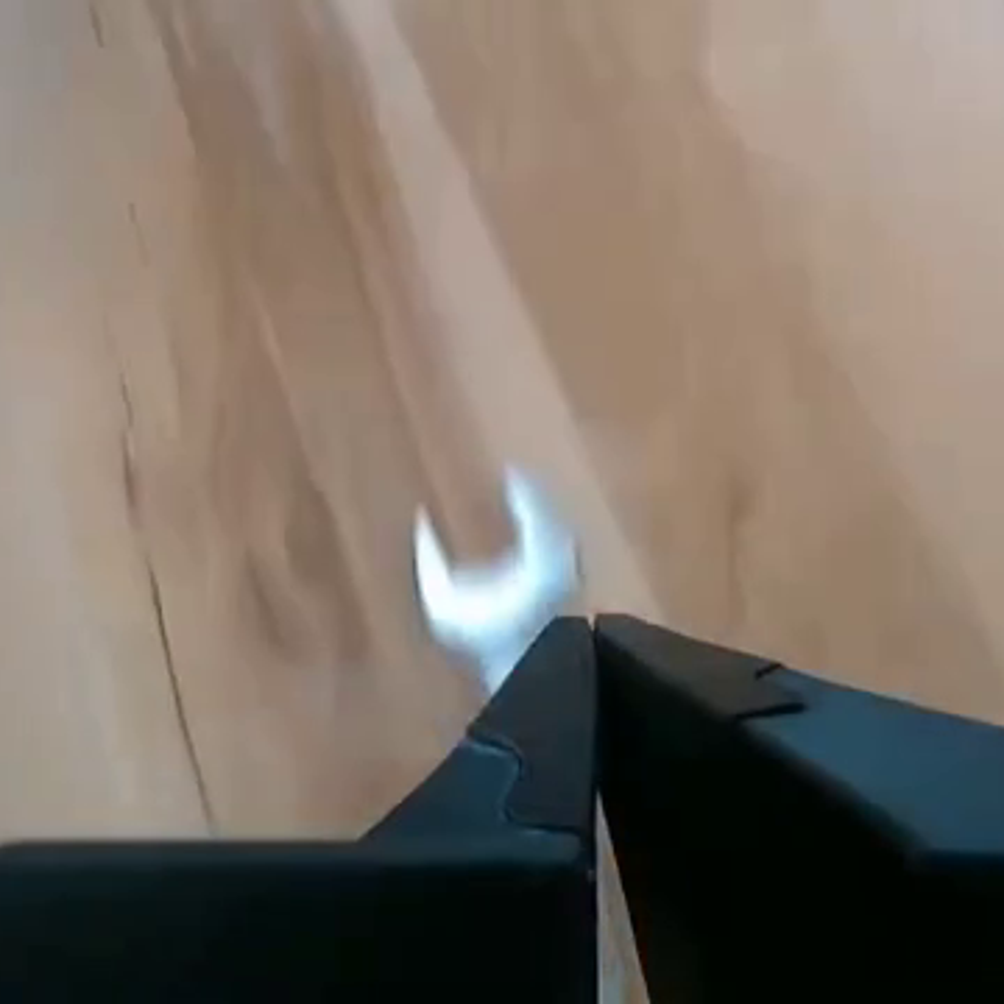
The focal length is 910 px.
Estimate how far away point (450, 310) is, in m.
0.161
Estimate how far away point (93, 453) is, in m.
0.163
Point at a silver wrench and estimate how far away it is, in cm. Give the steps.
Pixel: (492, 603)
Edges: (430, 626), (551, 511)
Span in pixels = √((551 - 430)² + (626 - 511)²) = 167 px
Real span ≈ 2.8 cm
Distance = focal length × real span / span in pixels = 910 × 2.8 / 167 = 15.3 cm
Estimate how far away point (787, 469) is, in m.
0.149
